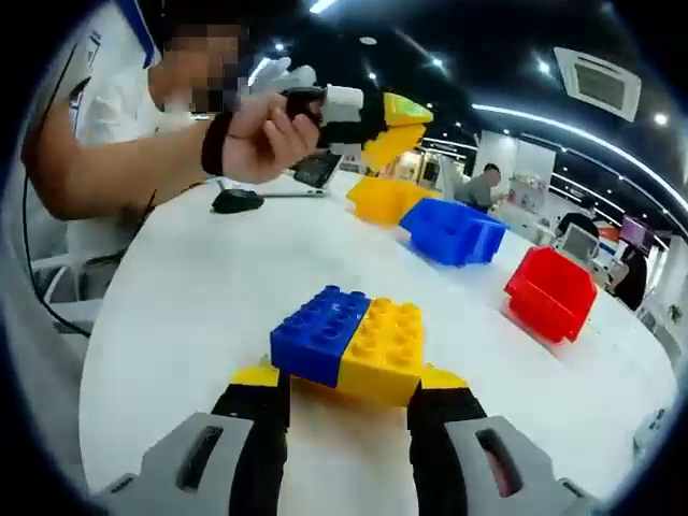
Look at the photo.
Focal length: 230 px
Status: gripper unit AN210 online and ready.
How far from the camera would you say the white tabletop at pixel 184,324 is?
Maybe 12.9 centimeters.
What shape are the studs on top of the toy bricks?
The studs are round, like short cylinders.
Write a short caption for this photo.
Gripper and toy bricks at a white table
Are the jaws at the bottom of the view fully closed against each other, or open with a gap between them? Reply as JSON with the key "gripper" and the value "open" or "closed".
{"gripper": "open"}
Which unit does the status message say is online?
The status message says unit AN210 is online.
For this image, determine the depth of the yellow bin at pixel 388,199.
It's roughly 42.3 centimeters from the lens.
